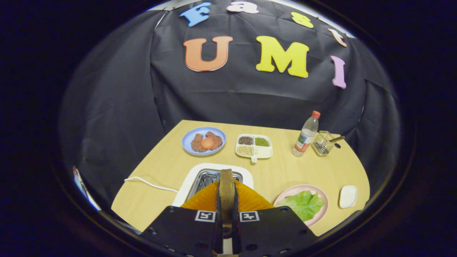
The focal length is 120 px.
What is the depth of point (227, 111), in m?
0.734
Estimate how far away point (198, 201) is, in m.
0.084
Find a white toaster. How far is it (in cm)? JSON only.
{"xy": [189, 180], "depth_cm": 18.2}
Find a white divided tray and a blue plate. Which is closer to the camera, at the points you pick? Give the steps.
White divided tray: at (266, 152), depth: about 45.4 cm
Blue plate: at (187, 141), depth: about 50.0 cm
Depths: 45.4 < 50.0
Closer: white divided tray
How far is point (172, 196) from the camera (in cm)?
26.6
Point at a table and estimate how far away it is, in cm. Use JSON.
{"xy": [275, 175], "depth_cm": 36.3}
